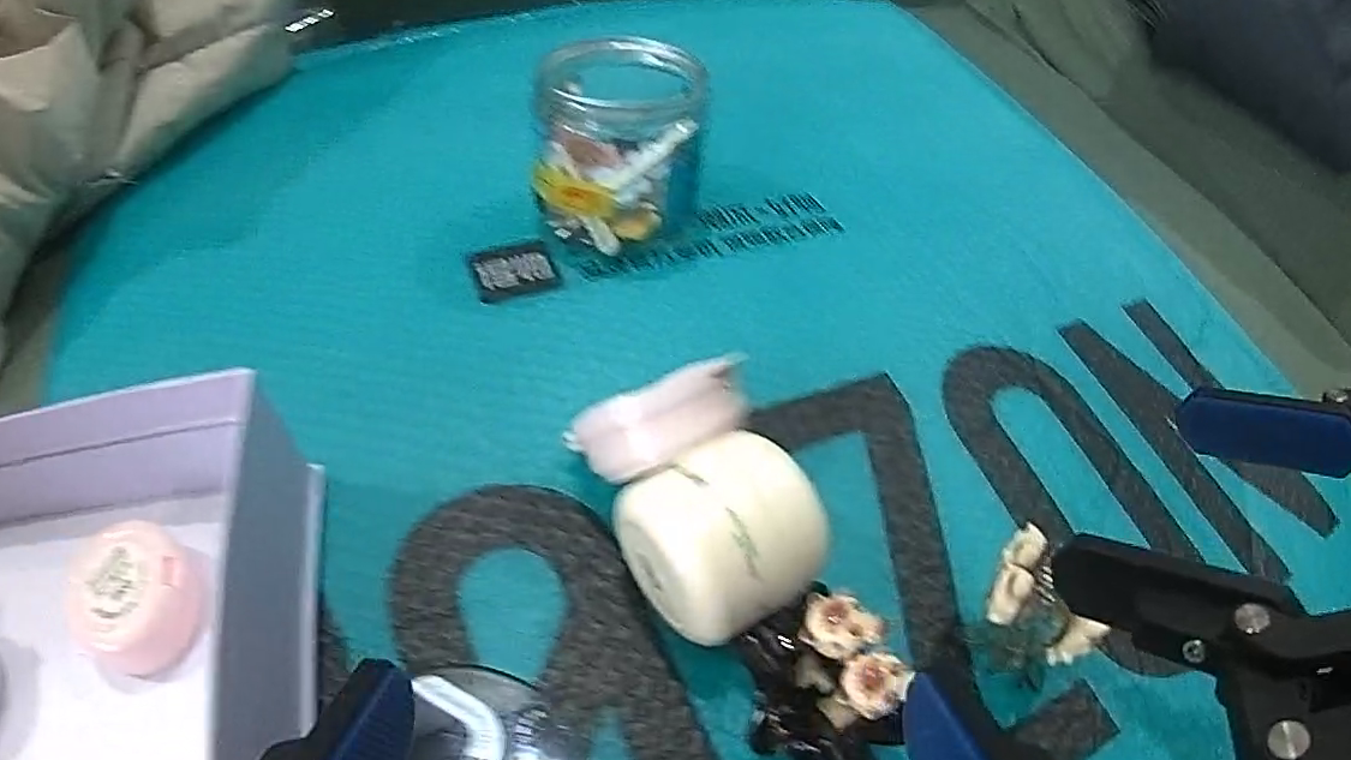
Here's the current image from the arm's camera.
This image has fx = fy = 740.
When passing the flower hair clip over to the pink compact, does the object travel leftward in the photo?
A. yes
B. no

A

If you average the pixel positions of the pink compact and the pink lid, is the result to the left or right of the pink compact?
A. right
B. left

A

